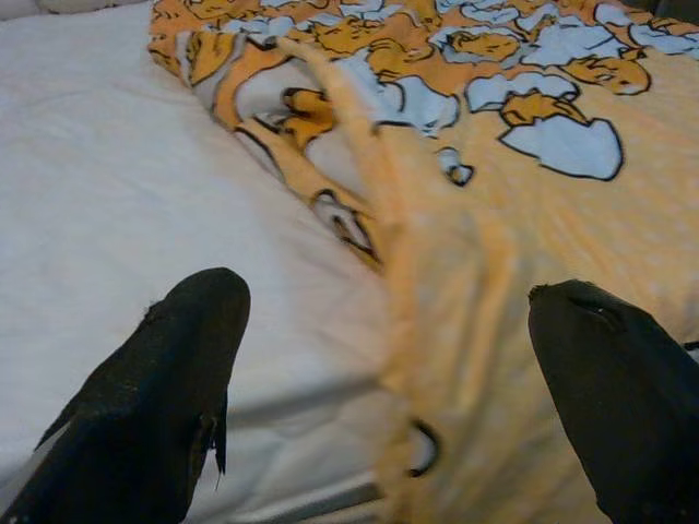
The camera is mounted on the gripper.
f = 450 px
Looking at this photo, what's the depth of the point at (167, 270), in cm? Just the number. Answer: 37.0
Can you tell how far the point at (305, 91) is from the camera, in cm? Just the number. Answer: 40.4
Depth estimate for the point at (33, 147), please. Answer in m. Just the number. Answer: 0.534
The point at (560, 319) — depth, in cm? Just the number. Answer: 8.8
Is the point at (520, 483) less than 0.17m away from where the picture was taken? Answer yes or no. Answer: No.
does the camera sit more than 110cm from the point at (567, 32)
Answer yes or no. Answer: No.
